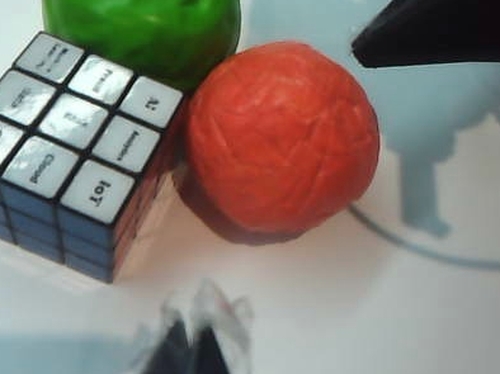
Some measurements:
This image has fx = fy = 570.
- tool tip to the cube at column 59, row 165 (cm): 9.5
